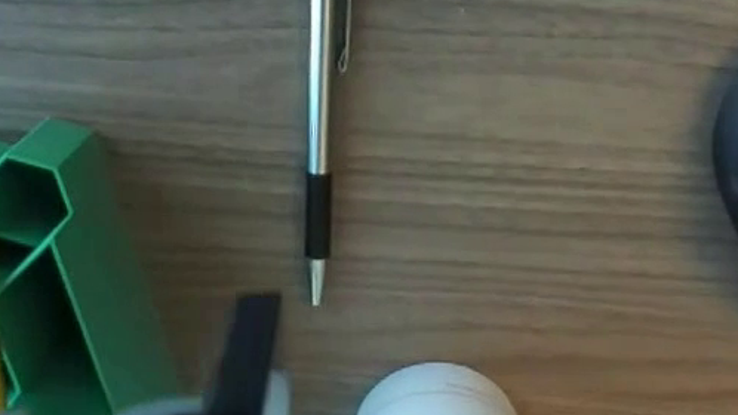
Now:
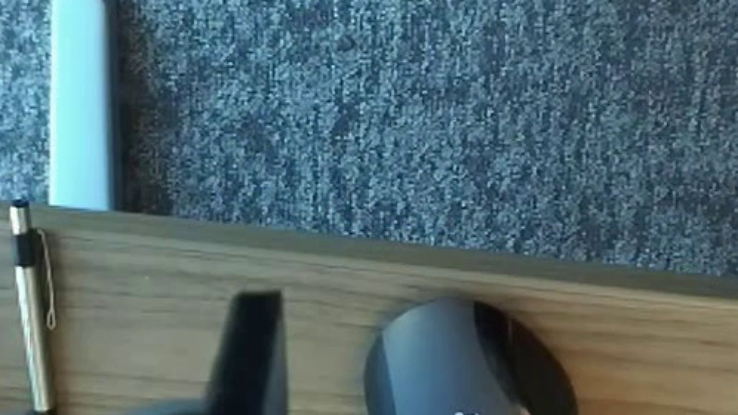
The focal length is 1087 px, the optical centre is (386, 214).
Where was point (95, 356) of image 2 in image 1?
[387, 110]
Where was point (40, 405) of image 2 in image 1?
[316, 170]
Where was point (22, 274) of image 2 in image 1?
[319, 1]
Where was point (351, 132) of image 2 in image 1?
hidden
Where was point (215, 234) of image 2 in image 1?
out of view
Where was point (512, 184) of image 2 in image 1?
hidden
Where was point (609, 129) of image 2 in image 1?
hidden
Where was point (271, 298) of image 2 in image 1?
on the gripper
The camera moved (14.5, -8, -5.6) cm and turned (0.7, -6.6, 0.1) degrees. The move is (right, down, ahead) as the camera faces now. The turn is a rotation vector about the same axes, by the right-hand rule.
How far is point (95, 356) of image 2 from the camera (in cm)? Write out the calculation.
In image 1: (387, 110)
Lens distortion: small
Without the rotation = (387, 110) rotated by (-0.7, 6.6, -0.1) degrees = (513, 123)
Shift in x = 513 - 95 = 418 px
Pixels from centre = 513 - 386 = 127 px
Depth = (focal length * move right - pixels from centre * move ahead) / shift = (1087 * 14.5 - 127 * (-5.6)) / 418 = (15761.5 - (-711.2)) / 418 = 16472.7 / 418 = 39.4 cm
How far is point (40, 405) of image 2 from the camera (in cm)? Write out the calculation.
In image 1: (316, 170)
Lens distortion: small
Without the rotation = (316, 170) rotated by (-0.7, 6.6, -0.1) degrees = (441, 183)
Shift in x = 441 - 40 = 401 px
Pixels from centre = 441 - 386 = 55 px
Depth = (focal length * move right - pixels from centre * move ahead) / shift = (1087 * 14.5 - 55 * (-5.6)) / 401 = (15761.5 - (-308)) / 401 = 16069.5 / 401 = 40.1 cm
